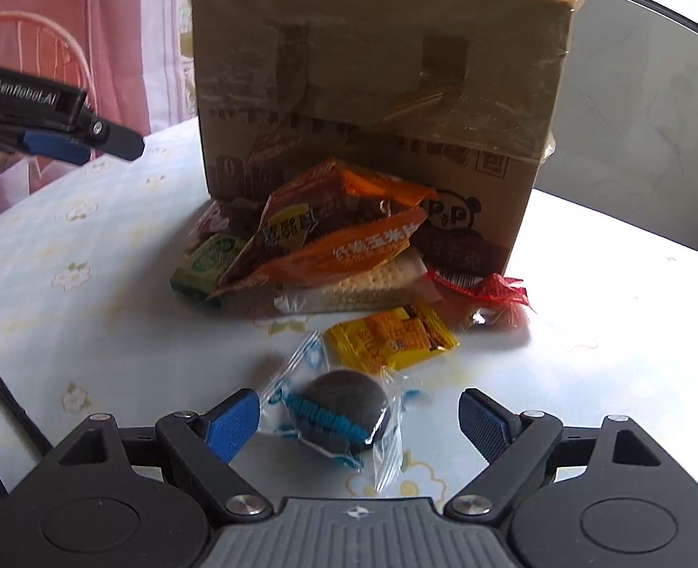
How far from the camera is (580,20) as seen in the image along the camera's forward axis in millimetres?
944

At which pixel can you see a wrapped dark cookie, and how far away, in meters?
(345, 413), 0.164 meters

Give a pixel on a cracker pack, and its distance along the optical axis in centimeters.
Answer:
[360,290], 24.3 centimeters

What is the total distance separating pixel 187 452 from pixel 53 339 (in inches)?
9.19

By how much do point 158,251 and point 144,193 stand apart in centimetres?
13.7

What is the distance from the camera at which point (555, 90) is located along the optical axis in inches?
7.15

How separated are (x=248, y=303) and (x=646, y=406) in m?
0.28

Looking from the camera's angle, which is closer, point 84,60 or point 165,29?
point 84,60

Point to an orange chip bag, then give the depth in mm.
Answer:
[335,232], 186 mm

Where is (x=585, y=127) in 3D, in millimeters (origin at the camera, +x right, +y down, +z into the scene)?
(894, -609, 1179)

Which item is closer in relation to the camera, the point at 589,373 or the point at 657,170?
the point at 589,373

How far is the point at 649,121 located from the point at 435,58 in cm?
145.4

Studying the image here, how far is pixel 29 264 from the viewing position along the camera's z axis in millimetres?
286

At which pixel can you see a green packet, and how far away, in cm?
[206,263], 26.0 cm

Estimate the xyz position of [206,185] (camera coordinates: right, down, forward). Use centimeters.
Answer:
(-15.9, -11.0, 40.0)

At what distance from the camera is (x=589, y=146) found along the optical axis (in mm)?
1219

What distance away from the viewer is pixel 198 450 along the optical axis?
72 mm

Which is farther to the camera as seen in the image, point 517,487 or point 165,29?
point 165,29

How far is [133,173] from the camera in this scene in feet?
1.44

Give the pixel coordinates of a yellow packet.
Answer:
(391, 340)

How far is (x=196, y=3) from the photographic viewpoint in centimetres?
24.3

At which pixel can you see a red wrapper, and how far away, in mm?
(489, 290), 248 mm

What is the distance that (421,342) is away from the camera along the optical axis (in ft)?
0.72
